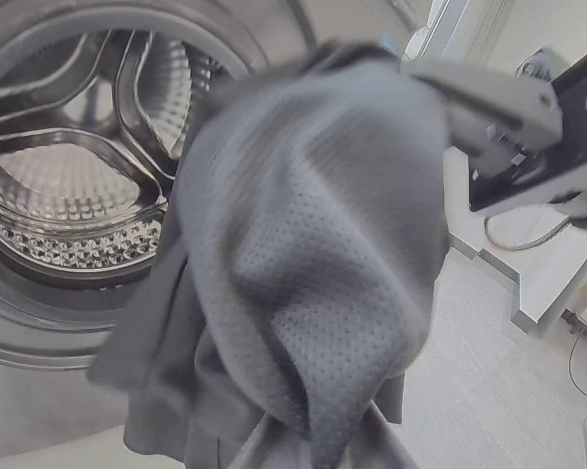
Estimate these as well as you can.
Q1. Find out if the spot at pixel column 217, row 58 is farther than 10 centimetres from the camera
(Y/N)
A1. Y.

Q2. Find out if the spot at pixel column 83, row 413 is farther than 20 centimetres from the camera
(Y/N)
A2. Y.

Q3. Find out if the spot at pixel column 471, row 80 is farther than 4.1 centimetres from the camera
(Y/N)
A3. Y.

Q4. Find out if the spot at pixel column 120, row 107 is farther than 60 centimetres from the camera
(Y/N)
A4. N.

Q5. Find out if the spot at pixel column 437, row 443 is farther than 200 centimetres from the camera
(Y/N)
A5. N.

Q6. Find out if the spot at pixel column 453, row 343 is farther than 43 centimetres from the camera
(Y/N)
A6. Y.

